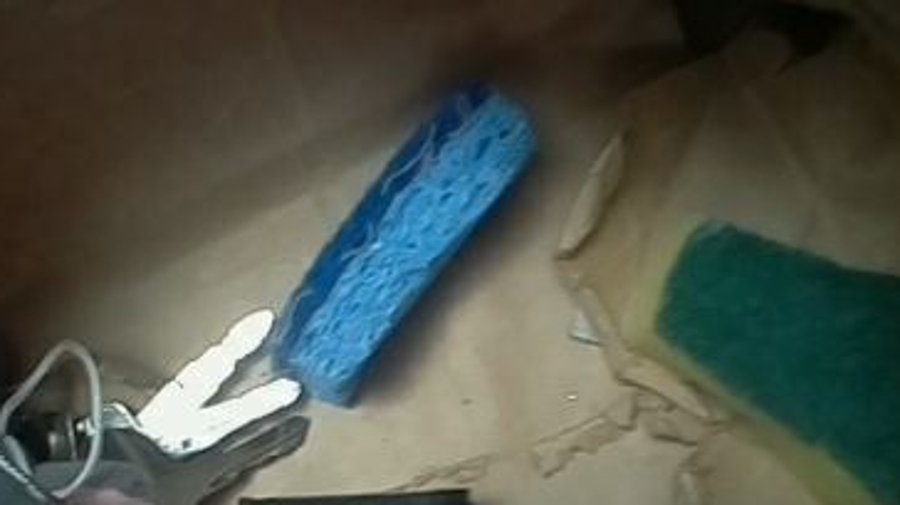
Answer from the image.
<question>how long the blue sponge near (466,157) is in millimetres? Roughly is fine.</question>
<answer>69 mm</answer>
